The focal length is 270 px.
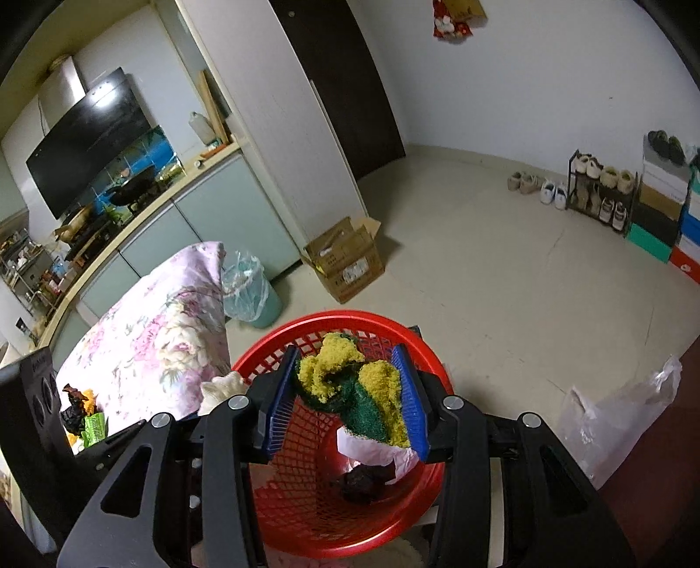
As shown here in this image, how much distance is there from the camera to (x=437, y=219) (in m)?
1.379

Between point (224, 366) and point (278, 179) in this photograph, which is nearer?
point (224, 366)

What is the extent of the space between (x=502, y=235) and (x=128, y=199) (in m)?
1.876

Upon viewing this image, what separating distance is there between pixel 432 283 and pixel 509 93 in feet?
4.213

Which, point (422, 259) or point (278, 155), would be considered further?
point (422, 259)

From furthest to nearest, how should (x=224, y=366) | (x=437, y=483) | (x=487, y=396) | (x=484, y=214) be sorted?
1. (x=484, y=214)
2. (x=487, y=396)
3. (x=224, y=366)
4. (x=437, y=483)

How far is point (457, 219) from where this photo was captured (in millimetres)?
1324

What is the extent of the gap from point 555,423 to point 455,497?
86.1cm

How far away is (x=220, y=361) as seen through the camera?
303mm

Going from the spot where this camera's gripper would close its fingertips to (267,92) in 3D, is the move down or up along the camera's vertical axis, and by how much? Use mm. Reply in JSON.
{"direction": "up", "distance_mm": 739}

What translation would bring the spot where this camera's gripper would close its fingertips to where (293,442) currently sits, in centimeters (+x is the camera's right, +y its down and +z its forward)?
(-6.3, 14.0, 13.7)

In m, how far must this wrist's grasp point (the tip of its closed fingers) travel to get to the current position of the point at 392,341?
0.090

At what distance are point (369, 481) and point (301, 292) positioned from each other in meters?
1.155

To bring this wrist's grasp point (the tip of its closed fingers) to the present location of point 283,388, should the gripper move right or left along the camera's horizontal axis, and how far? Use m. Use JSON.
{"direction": "left", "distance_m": 0.023}

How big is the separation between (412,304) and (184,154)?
157.3 centimetres

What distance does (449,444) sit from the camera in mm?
60

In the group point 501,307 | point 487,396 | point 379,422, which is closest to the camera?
point 379,422

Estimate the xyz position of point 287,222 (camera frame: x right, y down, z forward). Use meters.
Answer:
(-0.285, -0.305, 1.223)

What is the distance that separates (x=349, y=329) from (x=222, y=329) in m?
0.237

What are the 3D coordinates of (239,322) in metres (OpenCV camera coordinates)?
(-0.555, 0.182, 1.303)

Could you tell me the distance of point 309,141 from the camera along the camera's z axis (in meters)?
0.931

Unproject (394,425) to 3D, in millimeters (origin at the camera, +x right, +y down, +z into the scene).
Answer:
(18, 54, 94)

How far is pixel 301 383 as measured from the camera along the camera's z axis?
10.4 cm

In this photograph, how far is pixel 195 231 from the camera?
109.0cm

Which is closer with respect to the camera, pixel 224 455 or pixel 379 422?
pixel 224 455

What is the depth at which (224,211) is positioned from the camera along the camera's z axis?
112.9 centimetres

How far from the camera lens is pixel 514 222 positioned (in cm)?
115.3
